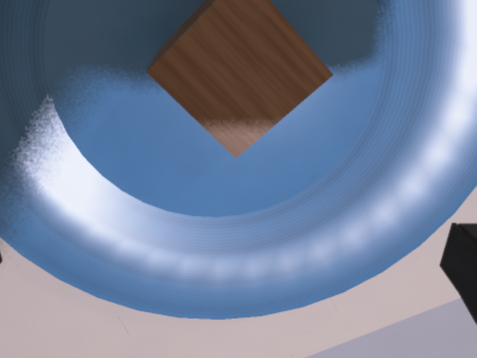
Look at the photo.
- left/right distance from the fingertips to the cube @ x=237, y=64
Answer in meters. Return JSON. Use signs: + is right.
- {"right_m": 0.006}
- What lateral and vertical jog brings the TCP onto the line toward pixel x=204, y=350 (meters)? Return JSON. Count right and down as positive.
- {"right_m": -0.007, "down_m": 0.172}
- In the image, to point at the cube @ x=237, y=64, up or down for the end effector? Return JSON.
- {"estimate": "up"}
- In the picture from the camera on the wrist, what's the up/down difference between pixel x=380, y=46 and the gripper's direction line (meters)? Return JSON. Positive means down.
- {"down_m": -0.025}
- Give the lateral move that would center the gripper on the plate @ x=155, y=180. Answer in meters. Return JSON. Positive means right.
- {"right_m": -0.032}
- How far laterally do the gripper fingers have to travel to be aligned with pixel x=380, y=46 (meters)? Return JSON. Use signs: + is right.
- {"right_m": 0.072}
